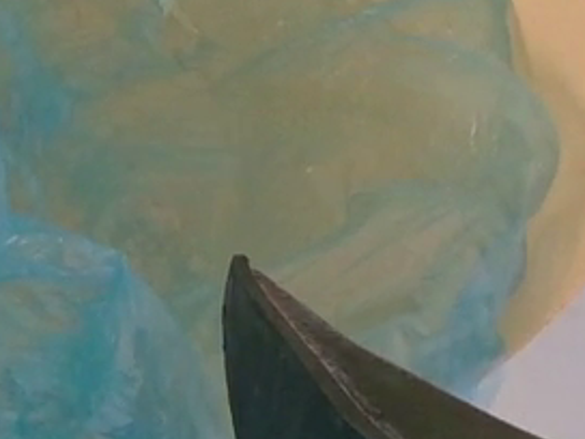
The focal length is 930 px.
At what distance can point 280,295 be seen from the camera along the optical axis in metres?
0.130

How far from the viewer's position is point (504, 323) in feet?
0.675

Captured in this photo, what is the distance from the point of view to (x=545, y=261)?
208 mm

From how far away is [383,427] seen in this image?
0.288ft

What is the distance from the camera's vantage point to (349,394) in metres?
0.096

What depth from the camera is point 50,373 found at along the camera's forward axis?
6.87 inches

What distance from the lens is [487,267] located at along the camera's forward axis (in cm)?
20.8

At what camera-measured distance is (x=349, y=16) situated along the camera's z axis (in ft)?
0.827

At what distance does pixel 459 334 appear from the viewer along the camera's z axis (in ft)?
0.667
